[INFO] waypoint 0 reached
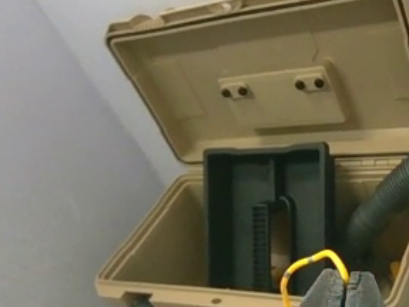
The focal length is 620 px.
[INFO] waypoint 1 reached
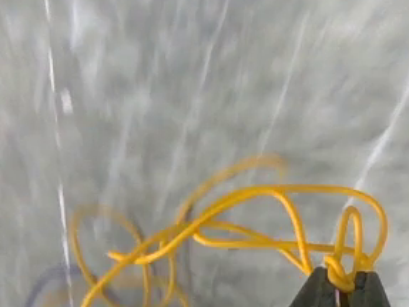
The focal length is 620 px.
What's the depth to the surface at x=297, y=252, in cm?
22.3
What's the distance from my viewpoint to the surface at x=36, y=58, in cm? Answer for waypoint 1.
30.4
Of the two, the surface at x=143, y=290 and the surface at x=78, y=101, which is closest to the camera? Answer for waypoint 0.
surface at x=143, y=290
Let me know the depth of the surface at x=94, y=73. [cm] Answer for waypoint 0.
103.7
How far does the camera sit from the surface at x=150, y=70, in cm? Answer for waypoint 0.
94.0
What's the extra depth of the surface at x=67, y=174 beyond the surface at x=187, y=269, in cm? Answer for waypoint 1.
4.0
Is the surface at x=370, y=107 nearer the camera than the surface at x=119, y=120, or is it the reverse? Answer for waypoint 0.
surface at x=370, y=107
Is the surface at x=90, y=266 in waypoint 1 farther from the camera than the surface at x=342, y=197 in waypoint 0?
No
